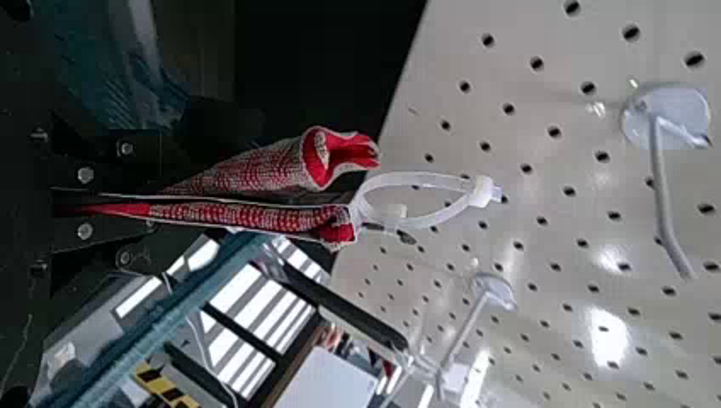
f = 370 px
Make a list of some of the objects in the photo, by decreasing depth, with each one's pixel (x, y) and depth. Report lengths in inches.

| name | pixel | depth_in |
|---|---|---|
| white plastic hook | [495, 289] | 11.8 |
| white pegboard | [526, 96] | 8.2 |
| white plastic hook | [655, 119] | 7.1 |

